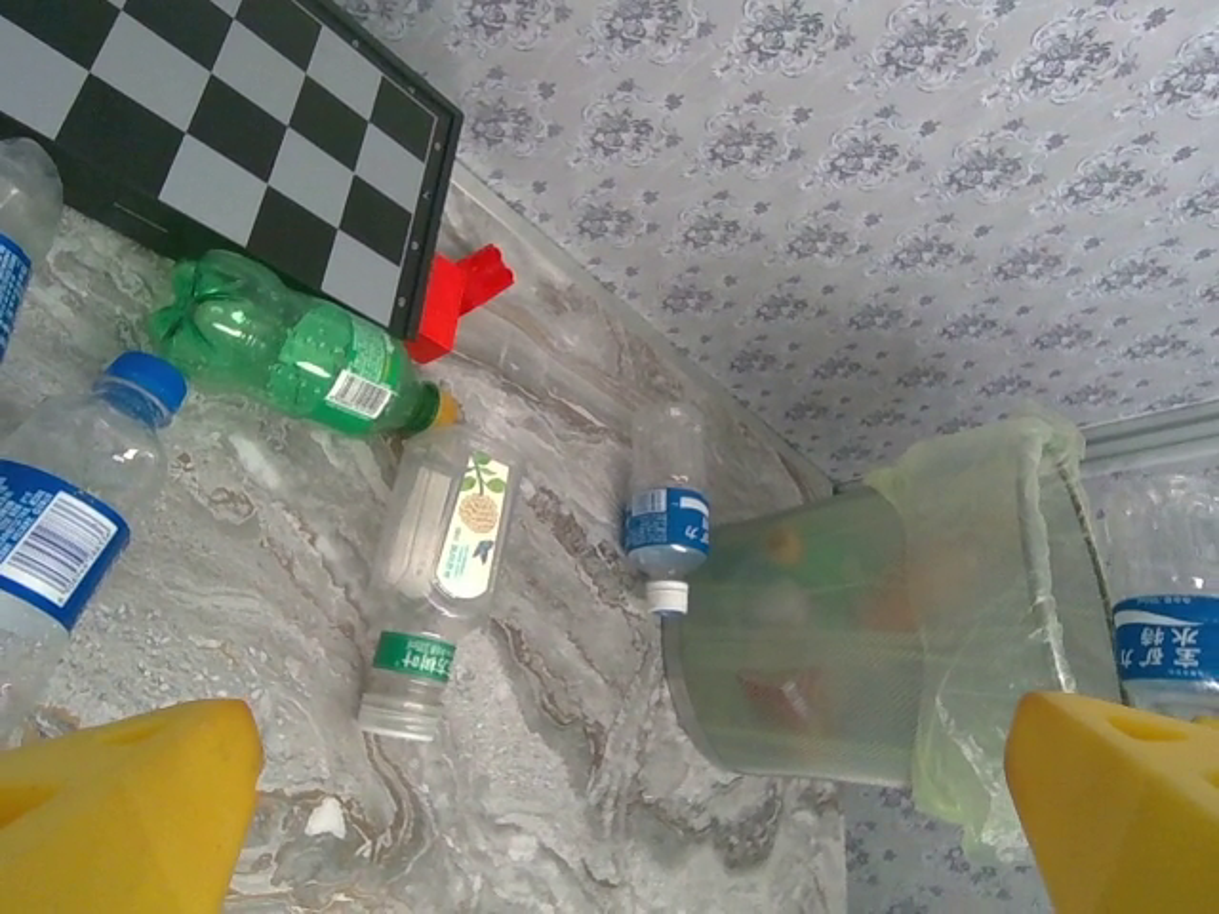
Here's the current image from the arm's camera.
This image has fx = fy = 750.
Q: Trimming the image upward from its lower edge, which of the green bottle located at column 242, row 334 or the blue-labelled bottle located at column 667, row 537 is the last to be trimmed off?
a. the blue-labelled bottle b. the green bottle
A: b
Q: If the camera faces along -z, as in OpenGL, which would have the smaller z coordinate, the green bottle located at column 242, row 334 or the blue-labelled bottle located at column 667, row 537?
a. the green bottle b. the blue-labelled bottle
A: b
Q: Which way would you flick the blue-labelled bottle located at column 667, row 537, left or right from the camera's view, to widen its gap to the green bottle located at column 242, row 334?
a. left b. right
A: b
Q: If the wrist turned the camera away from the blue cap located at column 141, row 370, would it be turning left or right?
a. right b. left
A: a
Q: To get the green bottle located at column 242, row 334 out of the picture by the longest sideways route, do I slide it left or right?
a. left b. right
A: b
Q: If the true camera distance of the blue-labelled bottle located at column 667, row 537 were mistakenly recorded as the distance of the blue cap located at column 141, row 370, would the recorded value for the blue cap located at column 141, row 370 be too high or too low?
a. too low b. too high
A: b
